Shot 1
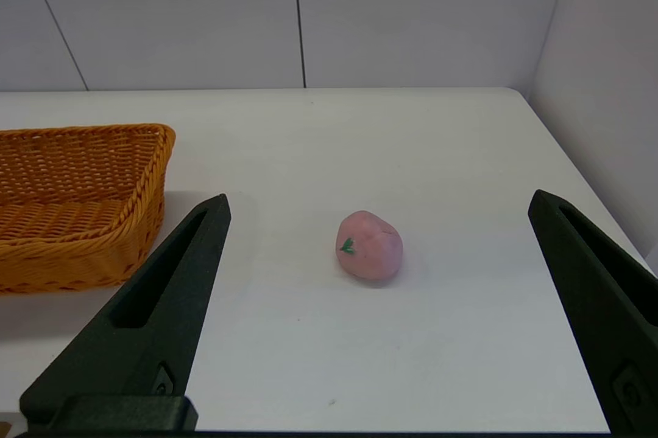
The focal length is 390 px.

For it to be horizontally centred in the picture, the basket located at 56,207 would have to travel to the right.
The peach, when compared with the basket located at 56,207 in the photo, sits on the right.
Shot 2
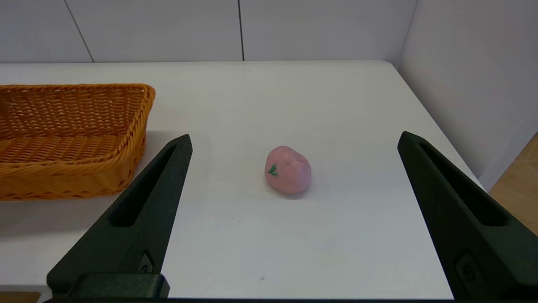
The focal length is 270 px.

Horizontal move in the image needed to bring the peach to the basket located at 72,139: left.
